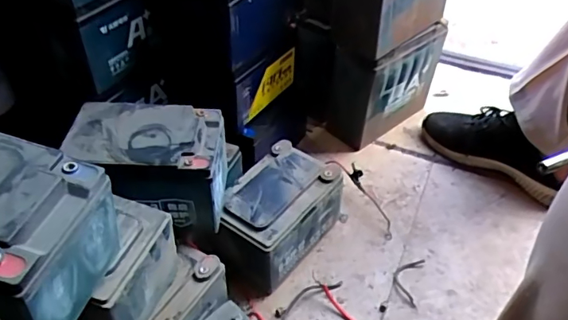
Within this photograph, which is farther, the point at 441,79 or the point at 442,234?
the point at 441,79

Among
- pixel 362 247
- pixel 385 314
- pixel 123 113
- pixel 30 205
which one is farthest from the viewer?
pixel 362 247

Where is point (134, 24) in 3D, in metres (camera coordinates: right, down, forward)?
(-0.163, -0.148, 0.539)

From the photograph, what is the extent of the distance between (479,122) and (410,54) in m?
0.145

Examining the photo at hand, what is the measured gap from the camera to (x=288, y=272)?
1.959 feet

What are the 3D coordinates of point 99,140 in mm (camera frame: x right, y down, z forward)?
(-181, -19, 481)

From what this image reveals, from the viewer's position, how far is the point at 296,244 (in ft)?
1.878

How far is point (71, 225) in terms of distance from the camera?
303mm

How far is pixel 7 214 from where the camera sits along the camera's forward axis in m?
0.286

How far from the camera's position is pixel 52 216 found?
11.74 inches

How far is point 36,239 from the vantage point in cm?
28.7

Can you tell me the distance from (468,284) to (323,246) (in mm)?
181

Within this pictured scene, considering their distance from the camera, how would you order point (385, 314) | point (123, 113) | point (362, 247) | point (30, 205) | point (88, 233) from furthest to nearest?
point (362, 247), point (385, 314), point (123, 113), point (88, 233), point (30, 205)

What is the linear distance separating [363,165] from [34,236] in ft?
1.750

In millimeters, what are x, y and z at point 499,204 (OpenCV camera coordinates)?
(305, 63, 695)

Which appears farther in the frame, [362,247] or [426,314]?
[362,247]

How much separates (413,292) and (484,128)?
0.275m

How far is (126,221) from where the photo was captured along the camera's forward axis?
1.361 ft

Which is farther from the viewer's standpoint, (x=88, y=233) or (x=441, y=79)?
(x=441, y=79)

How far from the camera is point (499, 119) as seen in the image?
716 millimetres

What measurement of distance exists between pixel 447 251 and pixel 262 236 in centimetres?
25.5

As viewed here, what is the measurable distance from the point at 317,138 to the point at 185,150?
1.145 ft

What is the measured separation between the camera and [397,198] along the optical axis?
27.70 inches
